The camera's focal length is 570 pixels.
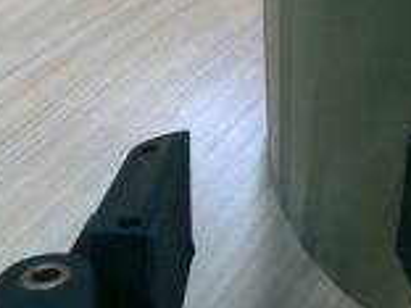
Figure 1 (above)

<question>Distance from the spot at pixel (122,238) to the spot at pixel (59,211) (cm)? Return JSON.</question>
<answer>{"estimate_cm": 13.3}</answer>
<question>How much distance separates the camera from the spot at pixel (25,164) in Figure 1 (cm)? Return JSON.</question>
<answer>{"estimate_cm": 21.5}</answer>
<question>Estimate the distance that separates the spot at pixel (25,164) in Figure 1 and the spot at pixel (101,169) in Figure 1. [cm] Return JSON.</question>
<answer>{"estimate_cm": 2.8}</answer>
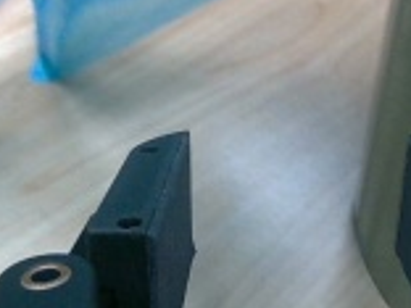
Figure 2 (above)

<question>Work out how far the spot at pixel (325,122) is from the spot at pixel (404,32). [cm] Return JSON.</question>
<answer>{"estimate_cm": 12.8}</answer>
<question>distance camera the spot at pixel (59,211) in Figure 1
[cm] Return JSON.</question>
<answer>{"estimate_cm": 20.3}</answer>
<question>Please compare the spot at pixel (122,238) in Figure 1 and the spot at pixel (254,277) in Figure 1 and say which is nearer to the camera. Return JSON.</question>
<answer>{"estimate": "spot at pixel (122,238) in Figure 1"}</answer>
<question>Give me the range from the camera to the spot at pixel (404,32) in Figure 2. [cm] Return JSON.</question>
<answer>{"estimate_cm": 17.0}</answer>
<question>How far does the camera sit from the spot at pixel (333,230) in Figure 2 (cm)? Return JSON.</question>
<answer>{"estimate_cm": 25.3}</answer>
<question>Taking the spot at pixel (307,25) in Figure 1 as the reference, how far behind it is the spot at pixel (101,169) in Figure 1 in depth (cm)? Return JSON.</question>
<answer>{"estimate_cm": 8.6}</answer>
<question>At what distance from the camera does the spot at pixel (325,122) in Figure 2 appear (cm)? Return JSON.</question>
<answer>{"estimate_cm": 29.6}</answer>
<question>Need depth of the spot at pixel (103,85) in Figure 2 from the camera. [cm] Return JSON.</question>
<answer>{"estimate_cm": 31.4}</answer>
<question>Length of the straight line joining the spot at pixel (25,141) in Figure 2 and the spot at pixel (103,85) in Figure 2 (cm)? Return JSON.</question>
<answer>{"estimate_cm": 5.2}</answer>
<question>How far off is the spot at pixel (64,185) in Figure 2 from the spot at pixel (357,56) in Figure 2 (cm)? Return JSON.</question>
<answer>{"estimate_cm": 18.0}</answer>
